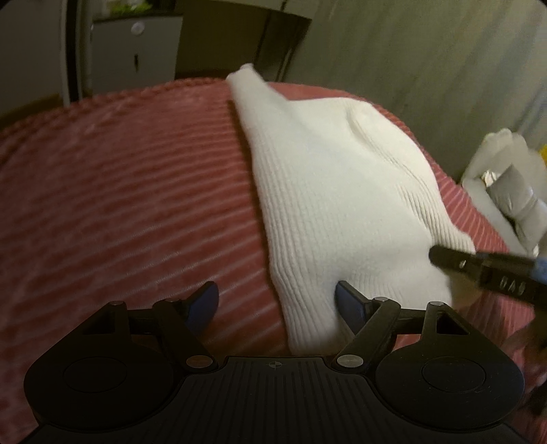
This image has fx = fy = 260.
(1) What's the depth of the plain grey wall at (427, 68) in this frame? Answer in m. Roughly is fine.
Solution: About 0.82 m
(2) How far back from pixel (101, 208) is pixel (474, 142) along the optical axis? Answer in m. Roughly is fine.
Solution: About 0.64 m
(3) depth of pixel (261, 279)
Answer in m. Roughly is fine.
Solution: About 0.18 m
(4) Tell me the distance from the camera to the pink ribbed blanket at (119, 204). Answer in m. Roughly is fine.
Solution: About 0.18 m
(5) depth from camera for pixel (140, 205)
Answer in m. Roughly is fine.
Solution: About 0.18 m
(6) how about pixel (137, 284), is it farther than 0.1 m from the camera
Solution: Yes
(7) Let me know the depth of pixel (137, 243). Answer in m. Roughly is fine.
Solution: About 0.16 m
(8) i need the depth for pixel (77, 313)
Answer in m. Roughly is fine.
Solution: About 0.12 m
